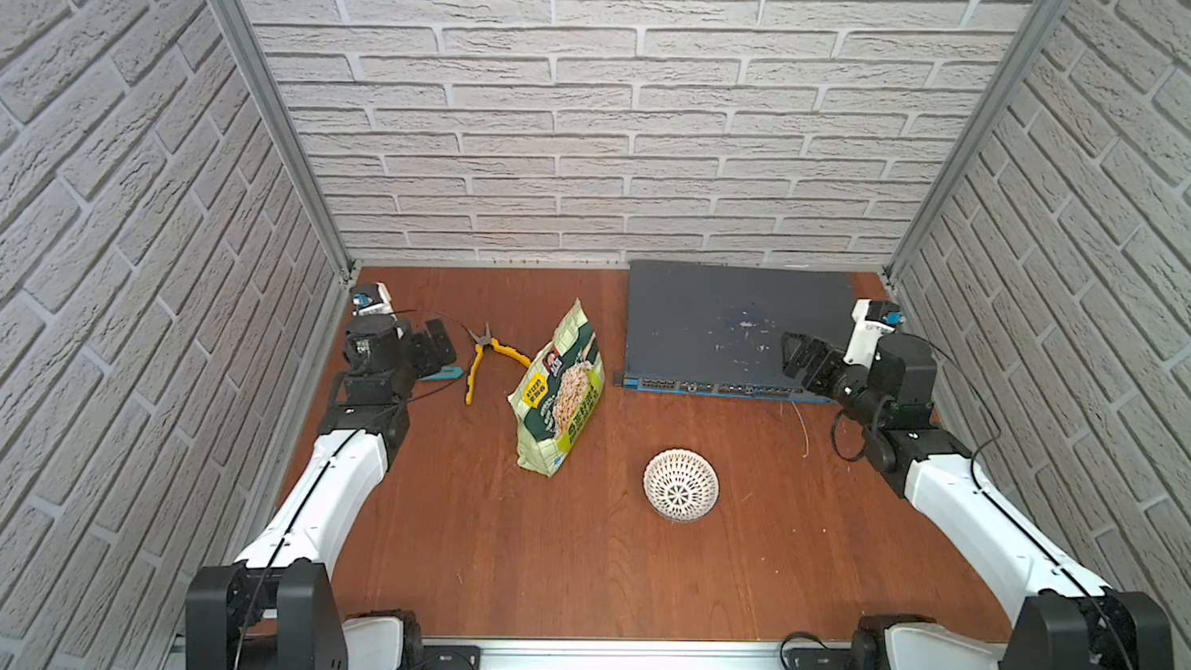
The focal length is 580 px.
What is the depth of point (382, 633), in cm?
61.6
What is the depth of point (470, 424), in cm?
99.5
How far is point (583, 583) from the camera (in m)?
0.83
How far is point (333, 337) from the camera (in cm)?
113.5
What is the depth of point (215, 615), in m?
0.41
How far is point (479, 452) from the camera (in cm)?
96.1
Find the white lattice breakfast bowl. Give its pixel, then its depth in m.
(680, 485), 0.915 m
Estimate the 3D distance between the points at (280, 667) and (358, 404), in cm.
29.8
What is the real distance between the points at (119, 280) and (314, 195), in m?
0.48
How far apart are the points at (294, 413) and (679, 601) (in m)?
0.75
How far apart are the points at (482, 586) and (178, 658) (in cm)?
41.2
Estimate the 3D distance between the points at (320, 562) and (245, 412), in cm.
59.2
